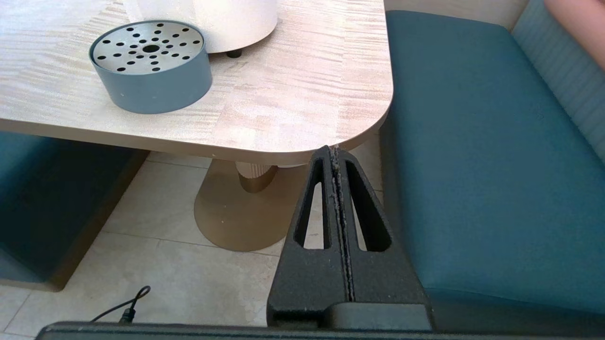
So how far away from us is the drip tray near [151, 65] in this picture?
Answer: 31.4 cm
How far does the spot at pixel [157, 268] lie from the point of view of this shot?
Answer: 93.7 cm
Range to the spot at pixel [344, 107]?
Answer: 35.8 cm
